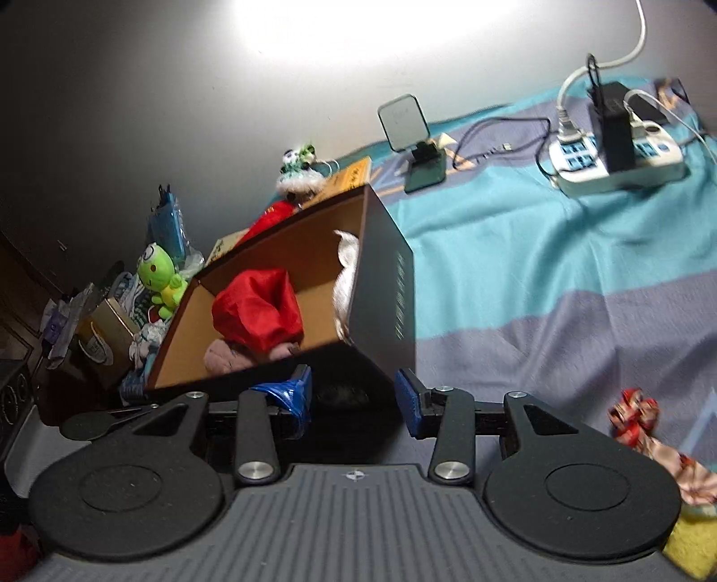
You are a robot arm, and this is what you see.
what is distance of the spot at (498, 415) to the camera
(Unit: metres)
about 0.084m
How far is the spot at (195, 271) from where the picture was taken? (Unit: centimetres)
about 80.0cm
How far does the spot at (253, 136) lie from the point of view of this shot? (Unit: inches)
about 25.7in
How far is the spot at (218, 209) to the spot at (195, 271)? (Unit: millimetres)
about 183mm
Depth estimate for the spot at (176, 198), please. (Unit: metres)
about 0.827m
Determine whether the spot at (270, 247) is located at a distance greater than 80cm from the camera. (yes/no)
no
